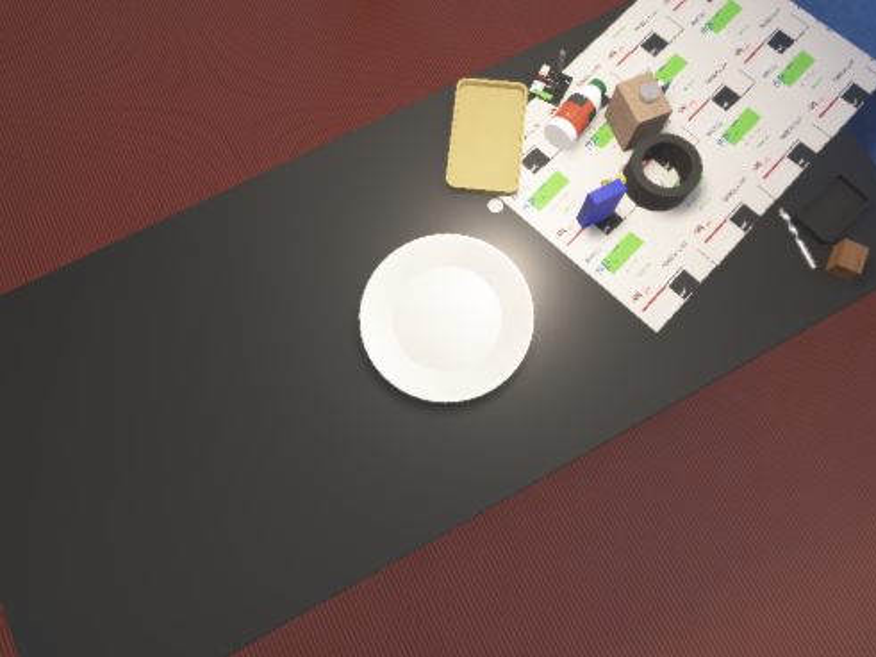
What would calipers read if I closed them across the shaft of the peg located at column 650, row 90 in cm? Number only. 2.9
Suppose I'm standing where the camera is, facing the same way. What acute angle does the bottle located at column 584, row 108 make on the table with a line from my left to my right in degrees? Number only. 52
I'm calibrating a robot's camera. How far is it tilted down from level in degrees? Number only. 75
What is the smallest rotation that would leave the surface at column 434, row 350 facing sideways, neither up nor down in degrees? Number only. 90
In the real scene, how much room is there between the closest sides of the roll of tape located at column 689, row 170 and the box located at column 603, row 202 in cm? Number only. 4.0
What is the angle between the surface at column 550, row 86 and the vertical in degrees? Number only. 89
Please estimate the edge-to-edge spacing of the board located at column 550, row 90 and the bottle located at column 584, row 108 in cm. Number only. 1.5
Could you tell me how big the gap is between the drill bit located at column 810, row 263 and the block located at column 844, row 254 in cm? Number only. 1.6
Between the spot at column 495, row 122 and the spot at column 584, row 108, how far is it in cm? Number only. 14.2
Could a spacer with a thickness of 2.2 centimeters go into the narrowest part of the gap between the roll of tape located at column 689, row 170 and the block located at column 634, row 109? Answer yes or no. no
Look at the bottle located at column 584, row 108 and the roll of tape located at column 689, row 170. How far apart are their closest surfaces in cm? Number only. 8.3
